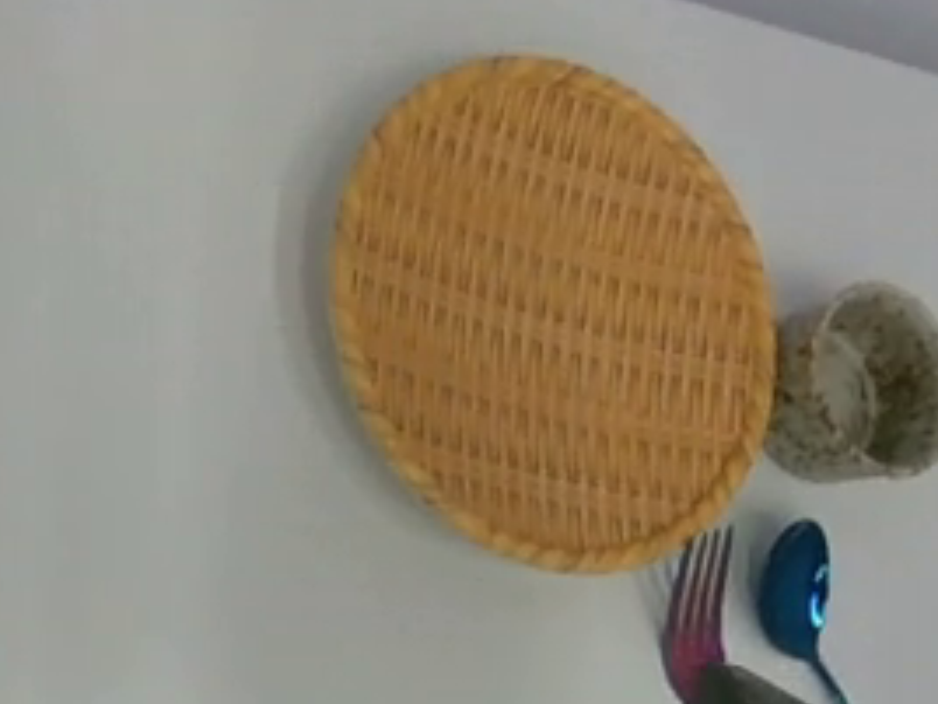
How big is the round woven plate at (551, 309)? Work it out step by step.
True span ~ 17.8 cm
Edges: (553, 61), (553, 569)
Span in the image = 569 - 61 = 508 px
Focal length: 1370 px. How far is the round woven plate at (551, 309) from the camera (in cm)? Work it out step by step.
Depth = focal length * true span / span in the image = 1370 * 17.8 / 508 = 48.0 cm
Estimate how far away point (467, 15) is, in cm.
48.8
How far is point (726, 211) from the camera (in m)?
0.495
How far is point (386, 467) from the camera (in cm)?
45.0
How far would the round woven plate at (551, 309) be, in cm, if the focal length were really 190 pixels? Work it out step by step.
Depth = focal length * true span / span in the image = 190 * 17.8 / 508 = 6.7 cm
